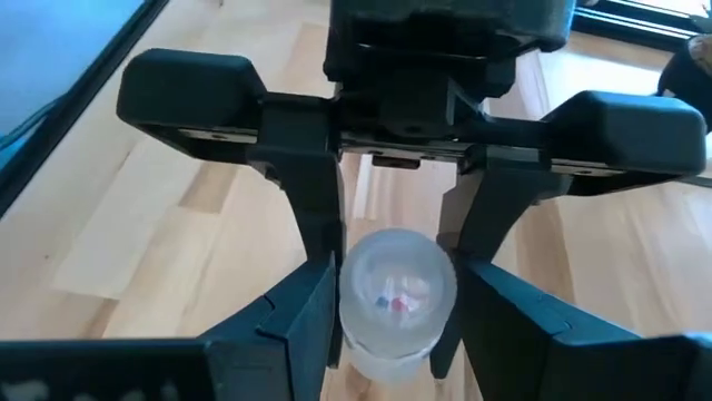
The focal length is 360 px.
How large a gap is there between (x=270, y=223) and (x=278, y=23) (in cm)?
24.0

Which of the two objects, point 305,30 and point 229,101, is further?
point 305,30

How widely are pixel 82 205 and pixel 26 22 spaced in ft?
0.72

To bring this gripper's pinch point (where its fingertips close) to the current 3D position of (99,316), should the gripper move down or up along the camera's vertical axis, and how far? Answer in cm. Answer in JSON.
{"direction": "down", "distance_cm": 5.1}

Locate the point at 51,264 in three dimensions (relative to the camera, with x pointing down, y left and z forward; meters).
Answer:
(0.040, 0.197, 0.226)

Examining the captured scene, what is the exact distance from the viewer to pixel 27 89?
29.2 centimetres

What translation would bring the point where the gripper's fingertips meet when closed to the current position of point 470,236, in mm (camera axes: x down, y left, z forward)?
(-7, -25, 11)

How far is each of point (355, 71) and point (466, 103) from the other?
35 mm

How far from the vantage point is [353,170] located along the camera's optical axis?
11.75 inches

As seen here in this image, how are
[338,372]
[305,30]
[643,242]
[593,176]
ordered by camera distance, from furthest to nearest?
[305,30]
[643,242]
[338,372]
[593,176]

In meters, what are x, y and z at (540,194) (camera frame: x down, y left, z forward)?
(-0.002, -0.058, 0.119)

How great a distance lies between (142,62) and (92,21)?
35.4cm

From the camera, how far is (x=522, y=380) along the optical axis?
68mm

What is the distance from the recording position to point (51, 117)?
0.28 m

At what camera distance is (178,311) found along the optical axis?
0.22m

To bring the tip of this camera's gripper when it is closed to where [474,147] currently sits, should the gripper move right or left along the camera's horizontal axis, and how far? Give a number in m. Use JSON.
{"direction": "right", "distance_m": 0.026}

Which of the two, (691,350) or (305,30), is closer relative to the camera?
(691,350)

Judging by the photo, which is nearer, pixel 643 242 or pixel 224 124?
pixel 224 124

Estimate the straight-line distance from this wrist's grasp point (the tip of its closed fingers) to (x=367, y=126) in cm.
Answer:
4.2

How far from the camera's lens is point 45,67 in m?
0.31

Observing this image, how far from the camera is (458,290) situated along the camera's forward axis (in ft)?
0.32

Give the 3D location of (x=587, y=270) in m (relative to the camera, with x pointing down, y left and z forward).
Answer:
(0.055, -0.177, 0.283)

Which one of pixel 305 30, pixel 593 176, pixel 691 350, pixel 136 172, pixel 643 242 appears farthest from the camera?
pixel 305 30

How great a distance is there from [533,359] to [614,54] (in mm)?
529

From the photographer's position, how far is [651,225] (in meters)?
0.32

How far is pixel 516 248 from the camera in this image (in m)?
0.28

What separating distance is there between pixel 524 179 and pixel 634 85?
428mm
